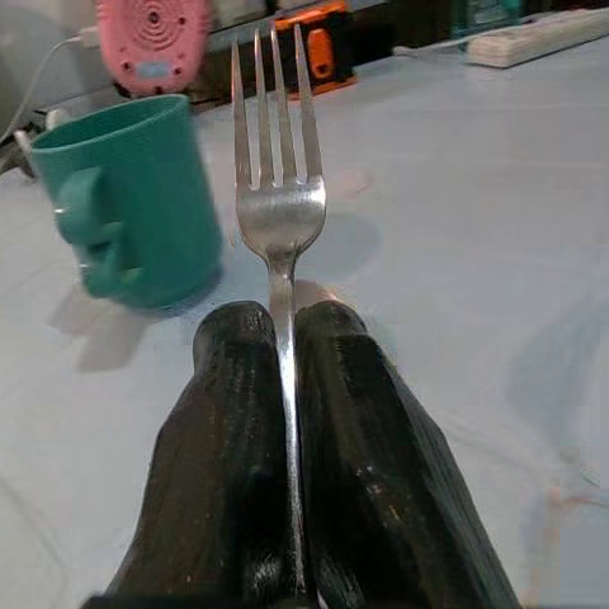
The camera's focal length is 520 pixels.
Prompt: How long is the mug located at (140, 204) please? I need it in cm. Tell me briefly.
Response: 10.9 centimetres or so.

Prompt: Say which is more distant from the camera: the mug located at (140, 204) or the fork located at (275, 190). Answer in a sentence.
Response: The mug is deeper.

